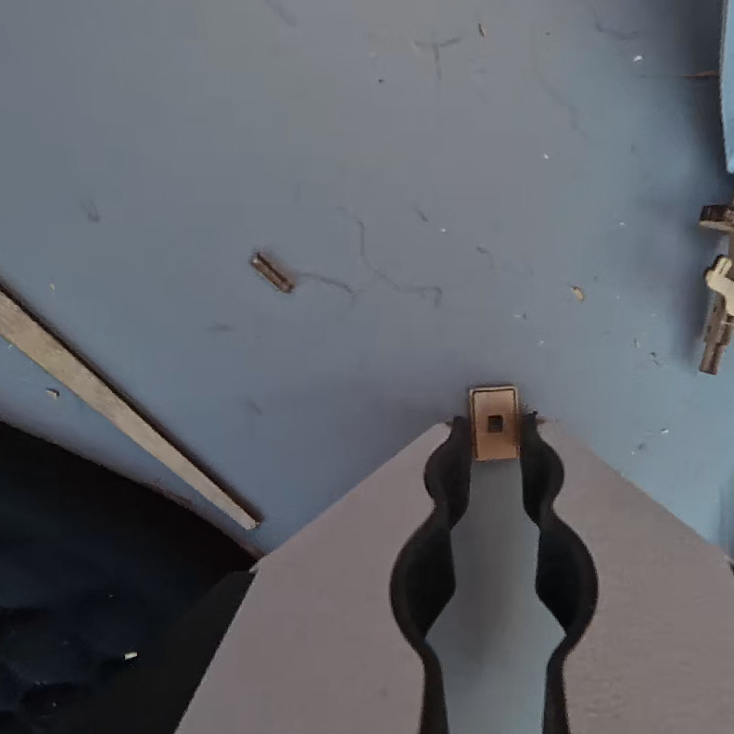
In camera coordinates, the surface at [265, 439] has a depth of 6.3in.
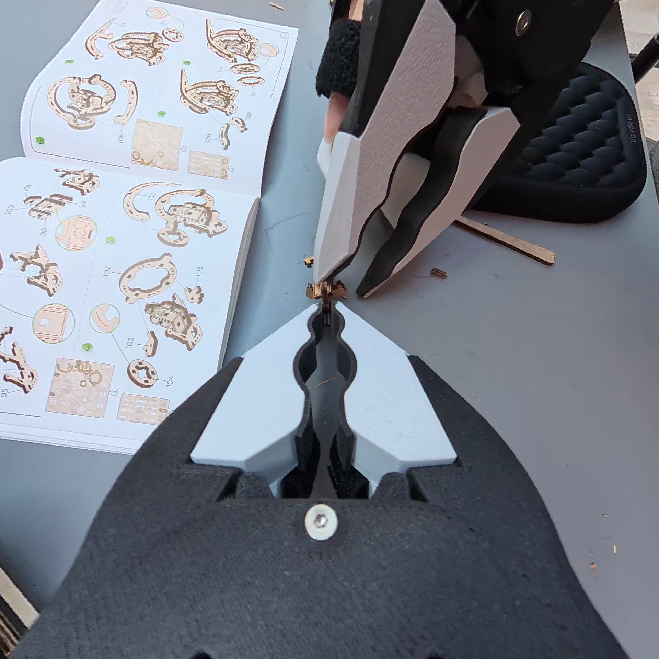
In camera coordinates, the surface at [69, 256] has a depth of 5.6in.
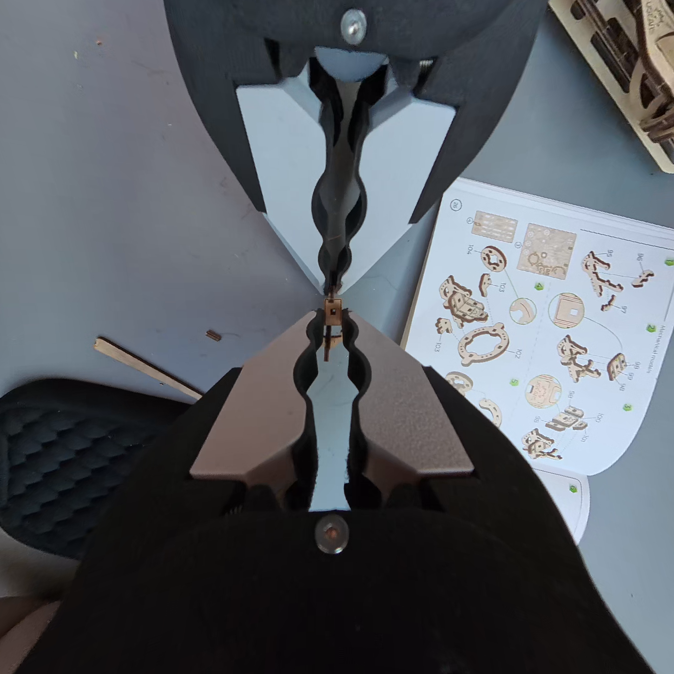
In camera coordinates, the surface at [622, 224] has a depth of 6.2in.
